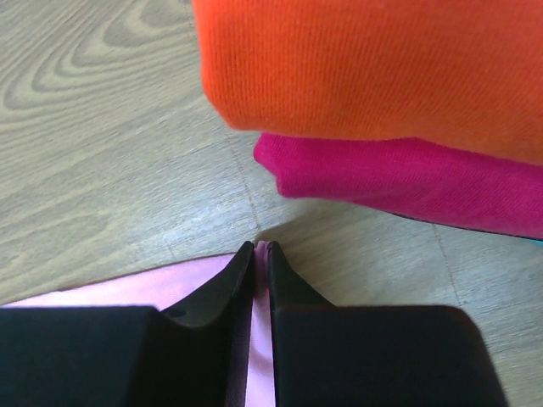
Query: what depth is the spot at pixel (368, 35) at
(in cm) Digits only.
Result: 4.2
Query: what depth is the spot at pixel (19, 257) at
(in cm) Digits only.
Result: 18.2
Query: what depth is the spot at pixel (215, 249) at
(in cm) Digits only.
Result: 15.8
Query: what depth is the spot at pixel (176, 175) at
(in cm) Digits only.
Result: 15.7
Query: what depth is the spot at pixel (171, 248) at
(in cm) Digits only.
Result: 16.3
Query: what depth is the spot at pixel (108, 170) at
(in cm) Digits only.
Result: 16.4
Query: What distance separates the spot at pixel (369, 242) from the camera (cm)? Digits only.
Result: 14.4
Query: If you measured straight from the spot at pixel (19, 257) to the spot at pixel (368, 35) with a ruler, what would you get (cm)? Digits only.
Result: 21.4
